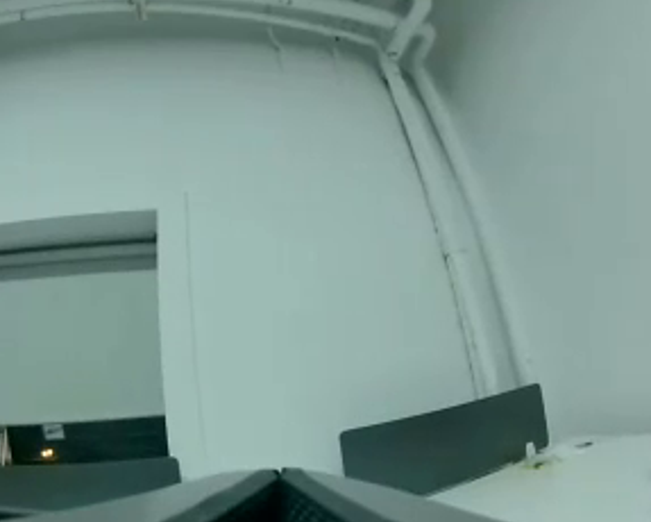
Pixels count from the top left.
The nearer to the camera, of pixel 402,5 and pixel 100,23, is pixel 100,23.
Pixel 28,73 lies at roughly 3.8 ft from the camera.
From the lens, pixel 23,219 is about 3.0 ft away.
For pixel 375,139 versus pixel 484,391, closer to the camera is pixel 484,391.
The camera sees pixel 336,3 at a depth of 4.9 ft.
Pixel 375,139 and pixel 28,73 sit about 5.4 ft from each other.
